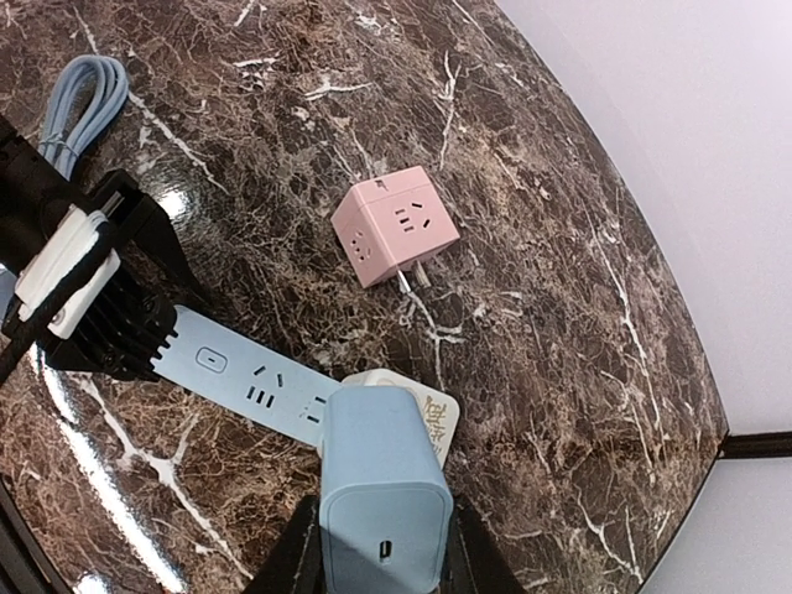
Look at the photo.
Which direction would be a mistaken instruction for sliding from the power strip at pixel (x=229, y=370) over to the plug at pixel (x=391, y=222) in this image, left or right?
Answer: left
Shove the plug toward the power strip: does it go right or left in this picture?
Answer: left
If you slide a card upward over the picture from the bottom, which of the power strip or the plug disappears sooner?
Answer: the power strip
